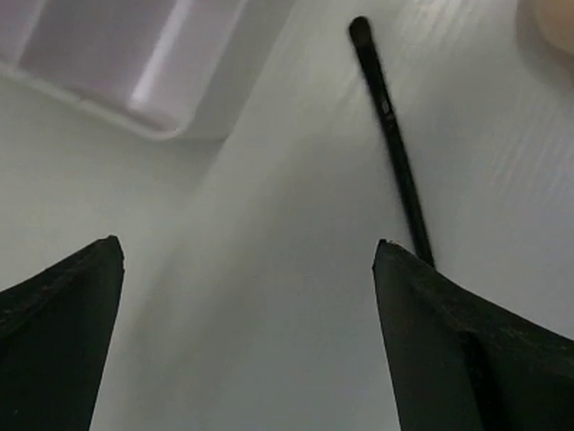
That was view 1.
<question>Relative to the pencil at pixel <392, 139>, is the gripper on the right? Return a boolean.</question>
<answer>false</answer>
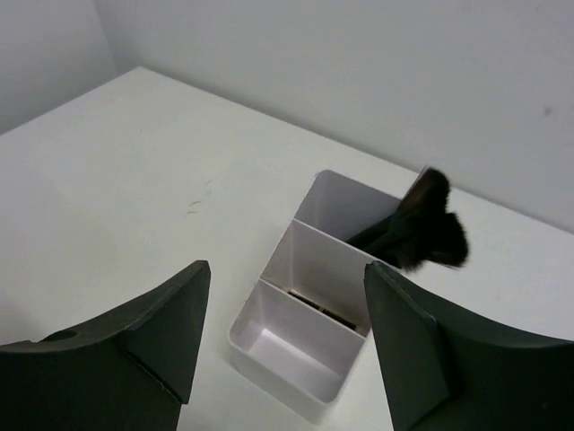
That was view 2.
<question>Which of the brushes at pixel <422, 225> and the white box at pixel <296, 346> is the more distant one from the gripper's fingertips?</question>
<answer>the white box</answer>
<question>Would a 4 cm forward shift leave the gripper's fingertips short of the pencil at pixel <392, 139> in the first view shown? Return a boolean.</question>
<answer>true</answer>
